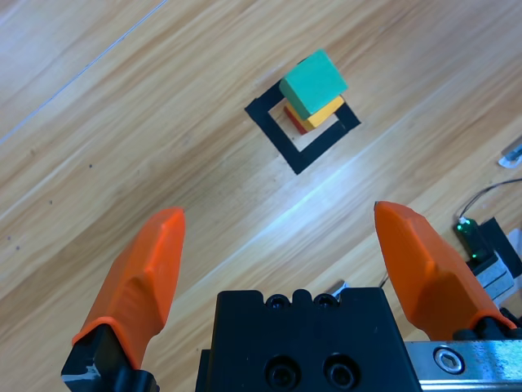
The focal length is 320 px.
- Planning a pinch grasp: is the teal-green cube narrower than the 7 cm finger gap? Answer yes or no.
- Yes.
